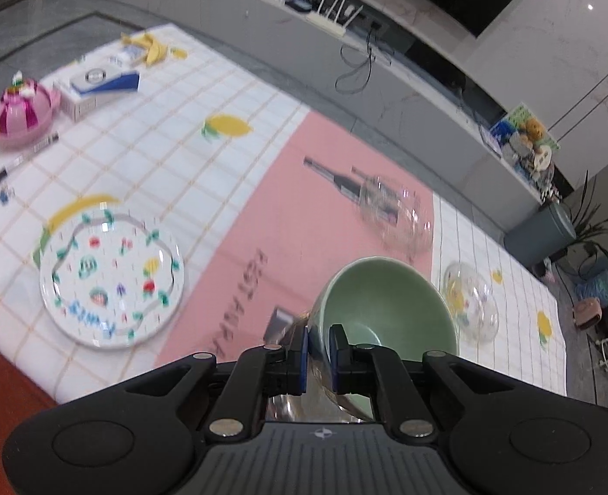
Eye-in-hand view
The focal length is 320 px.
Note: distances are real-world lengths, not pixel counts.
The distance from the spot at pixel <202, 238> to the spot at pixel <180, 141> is 0.150m.
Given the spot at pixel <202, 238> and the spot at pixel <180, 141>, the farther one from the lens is the spot at pixel <180, 141>.
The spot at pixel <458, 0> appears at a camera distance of 1.014m.
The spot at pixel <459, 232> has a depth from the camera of 0.591m.
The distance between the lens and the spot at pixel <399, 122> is 1.430m.
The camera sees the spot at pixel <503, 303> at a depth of 0.547m.
